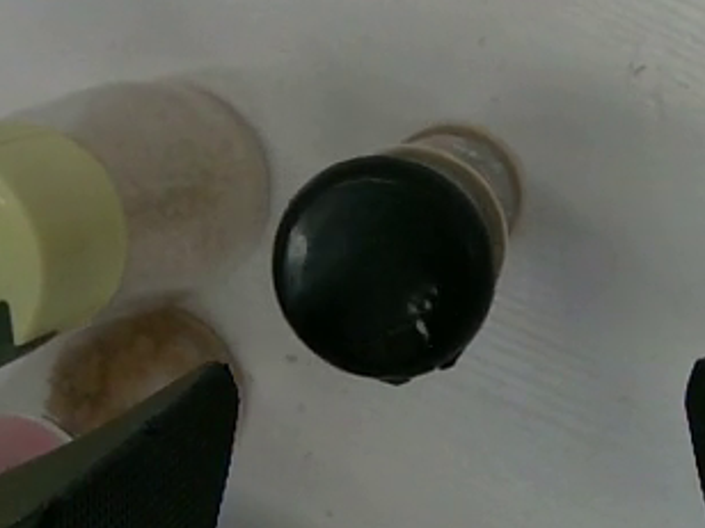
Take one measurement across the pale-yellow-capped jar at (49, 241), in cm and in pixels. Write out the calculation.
Actual size ≈ 4.5 cm
Opposite edges: (16, 116), (72, 328)
Size in the image = √((72 - 16)² + (328 - 116)²) = 219 px
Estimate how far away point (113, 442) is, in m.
0.107
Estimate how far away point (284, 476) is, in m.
0.284
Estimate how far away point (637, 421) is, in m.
0.266
